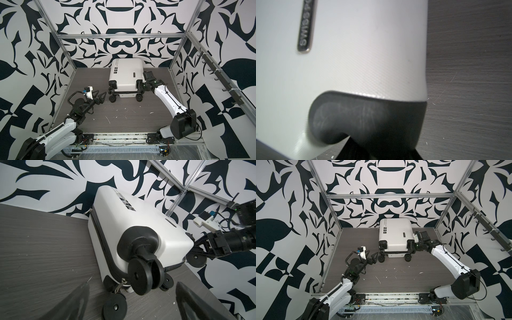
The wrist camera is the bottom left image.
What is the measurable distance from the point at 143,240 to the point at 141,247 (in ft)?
0.05

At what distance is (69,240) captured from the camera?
1.141ft

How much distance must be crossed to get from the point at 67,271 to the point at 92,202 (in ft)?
1.21

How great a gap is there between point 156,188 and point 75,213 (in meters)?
0.55

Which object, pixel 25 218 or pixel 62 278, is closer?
pixel 62 278

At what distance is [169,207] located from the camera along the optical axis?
848 millimetres

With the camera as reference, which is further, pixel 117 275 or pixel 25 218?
pixel 25 218

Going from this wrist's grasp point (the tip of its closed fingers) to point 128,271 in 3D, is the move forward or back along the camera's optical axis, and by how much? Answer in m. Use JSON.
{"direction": "forward", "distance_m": 0.080}

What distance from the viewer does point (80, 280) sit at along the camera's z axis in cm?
26.0

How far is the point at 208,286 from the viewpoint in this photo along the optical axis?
61.4 centimetres

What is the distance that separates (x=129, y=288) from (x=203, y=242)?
0.28 metres

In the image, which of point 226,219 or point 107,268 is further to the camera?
point 226,219

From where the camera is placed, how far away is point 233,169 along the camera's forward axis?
1.857 feet

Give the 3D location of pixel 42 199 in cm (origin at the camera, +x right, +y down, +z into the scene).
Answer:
(-38.8, -15.4, 39.6)

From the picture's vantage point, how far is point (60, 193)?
41.5 cm

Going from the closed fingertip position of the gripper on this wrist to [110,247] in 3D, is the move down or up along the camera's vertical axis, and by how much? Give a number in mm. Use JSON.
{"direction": "up", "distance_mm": 24}

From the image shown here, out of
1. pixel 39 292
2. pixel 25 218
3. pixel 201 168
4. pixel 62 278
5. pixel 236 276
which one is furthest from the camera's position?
pixel 201 168

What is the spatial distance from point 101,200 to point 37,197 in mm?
305

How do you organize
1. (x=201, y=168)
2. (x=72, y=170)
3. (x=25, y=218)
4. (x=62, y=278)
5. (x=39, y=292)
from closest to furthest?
(x=39, y=292) < (x=62, y=278) < (x=25, y=218) < (x=72, y=170) < (x=201, y=168)

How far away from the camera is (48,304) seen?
0.20 m

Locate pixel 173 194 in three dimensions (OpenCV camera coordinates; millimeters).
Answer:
(366, -339, 764)

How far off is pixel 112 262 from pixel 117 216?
11.0cm

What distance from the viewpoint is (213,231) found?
11.66 inches

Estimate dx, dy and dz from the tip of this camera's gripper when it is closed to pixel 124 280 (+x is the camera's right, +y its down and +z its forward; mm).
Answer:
(-12, 44, 113)

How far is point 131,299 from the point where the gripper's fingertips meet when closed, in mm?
242

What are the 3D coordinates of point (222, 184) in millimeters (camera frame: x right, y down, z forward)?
(614, -331, 601)

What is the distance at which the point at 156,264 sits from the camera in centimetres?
15.9
